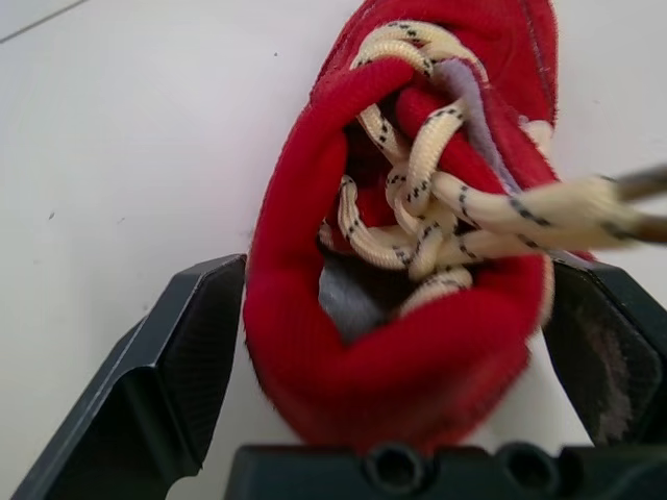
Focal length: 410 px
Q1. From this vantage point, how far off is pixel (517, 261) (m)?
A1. Approx. 0.072 meters

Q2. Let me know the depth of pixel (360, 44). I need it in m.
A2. Approx. 0.102 meters

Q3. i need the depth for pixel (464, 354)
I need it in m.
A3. Approx. 0.064 meters

